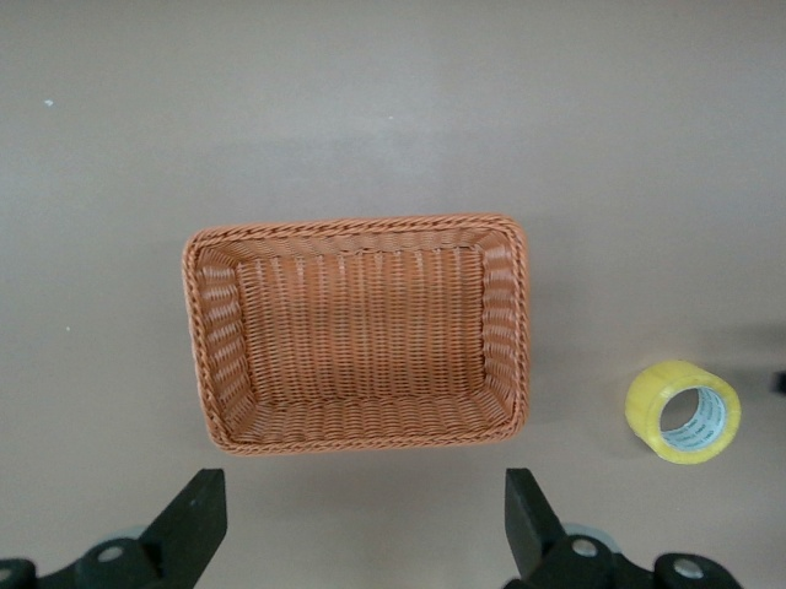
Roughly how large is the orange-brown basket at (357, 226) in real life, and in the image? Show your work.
True size ~ 34.3 cm
Opposite edges: (192, 342), (528, 325)
Size in the image = sqrt((528 - 192)**2 + (342 - 325)**2) = 336 px
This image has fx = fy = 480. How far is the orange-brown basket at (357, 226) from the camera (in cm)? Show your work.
Depth = focal length * true size / size in the image = 480 * 34.3 / 336 = 49.0 cm
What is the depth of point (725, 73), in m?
0.50
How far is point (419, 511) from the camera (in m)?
0.59
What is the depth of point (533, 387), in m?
0.56
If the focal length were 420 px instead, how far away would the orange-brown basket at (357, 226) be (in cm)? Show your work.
Depth = focal length * true size / size in the image = 420 * 34.3 / 336 = 42.9 cm
